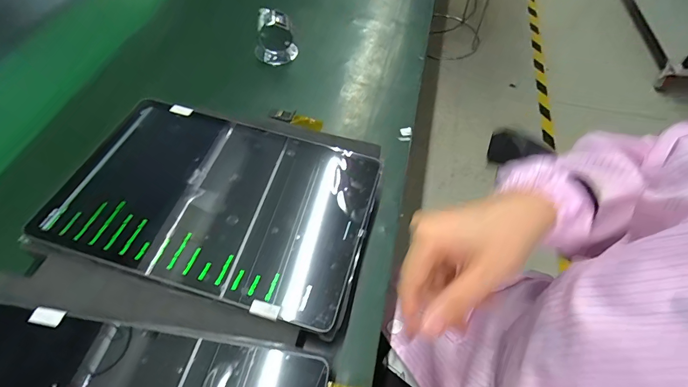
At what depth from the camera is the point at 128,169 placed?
316 mm

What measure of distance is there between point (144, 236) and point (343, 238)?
15.9 centimetres

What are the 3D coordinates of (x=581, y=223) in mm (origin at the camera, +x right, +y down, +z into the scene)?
(170, 21, 256)

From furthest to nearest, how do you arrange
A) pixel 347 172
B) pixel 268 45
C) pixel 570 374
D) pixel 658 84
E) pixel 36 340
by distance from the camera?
pixel 658 84 → pixel 268 45 → pixel 347 172 → pixel 36 340 → pixel 570 374

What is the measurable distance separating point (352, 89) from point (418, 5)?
26.4cm

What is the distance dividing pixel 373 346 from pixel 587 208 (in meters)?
0.191

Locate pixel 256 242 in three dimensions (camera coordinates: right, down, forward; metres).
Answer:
(-0.071, 0.039, 0.286)

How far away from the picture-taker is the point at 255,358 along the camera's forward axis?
0.237 metres

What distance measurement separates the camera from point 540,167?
27.8 centimetres

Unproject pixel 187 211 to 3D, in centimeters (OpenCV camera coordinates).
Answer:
(-13.0, 1.5, 29.6)

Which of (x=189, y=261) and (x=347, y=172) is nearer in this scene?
(x=189, y=261)

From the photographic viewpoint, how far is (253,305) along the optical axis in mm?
258

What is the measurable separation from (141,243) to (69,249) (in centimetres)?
5.2

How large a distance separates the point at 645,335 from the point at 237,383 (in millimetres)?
232

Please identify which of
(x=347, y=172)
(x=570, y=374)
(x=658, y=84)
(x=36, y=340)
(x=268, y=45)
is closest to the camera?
(x=570, y=374)

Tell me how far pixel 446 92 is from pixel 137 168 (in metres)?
1.528

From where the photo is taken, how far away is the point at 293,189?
31.7 centimetres

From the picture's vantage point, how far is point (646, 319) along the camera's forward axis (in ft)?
0.605

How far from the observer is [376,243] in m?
0.330

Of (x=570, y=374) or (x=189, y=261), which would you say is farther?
(x=189, y=261)

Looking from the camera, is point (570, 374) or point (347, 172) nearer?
point (570, 374)

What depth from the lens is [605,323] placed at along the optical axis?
0.196m

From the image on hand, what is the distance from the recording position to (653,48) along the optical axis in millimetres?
1951
